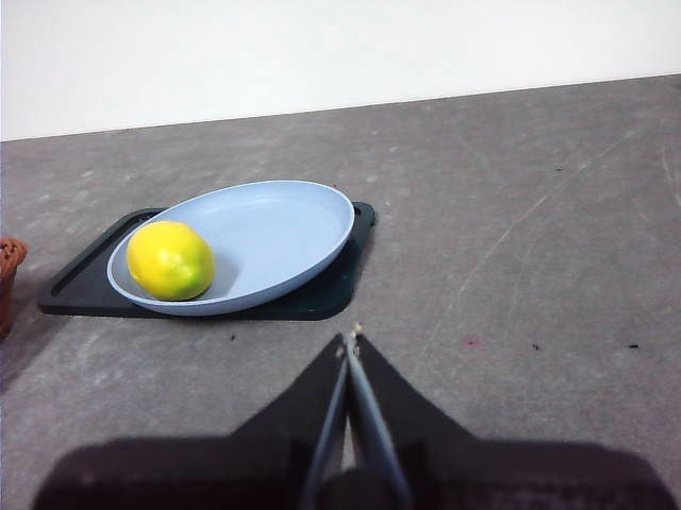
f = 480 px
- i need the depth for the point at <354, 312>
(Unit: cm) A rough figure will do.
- 34 cm.
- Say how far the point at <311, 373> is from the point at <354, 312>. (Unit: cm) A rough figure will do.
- 24 cm.
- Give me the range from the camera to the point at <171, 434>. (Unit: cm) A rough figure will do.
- 27 cm.
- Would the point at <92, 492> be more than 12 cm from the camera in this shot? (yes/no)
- No.
